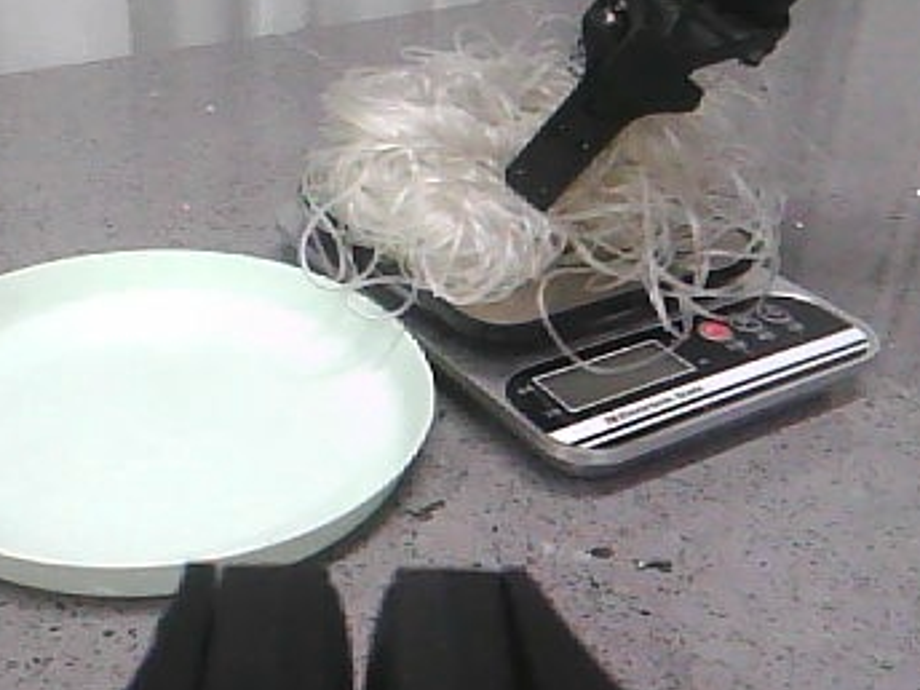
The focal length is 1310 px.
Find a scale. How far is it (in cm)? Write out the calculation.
Position in the image: (656, 389)
Endpoints: (468, 394), (861, 366)
Span in pixels = sqrt((861 - 468)**2 + (394 - 366)**2) = 394 px
Physical span ~ 13.7 cm
Depth = focal length * physical span / span in pixels = 1310 * 13.7 / 394 = 45.6 cm
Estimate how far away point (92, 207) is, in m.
0.587
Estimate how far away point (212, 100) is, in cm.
71.0
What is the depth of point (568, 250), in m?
0.448
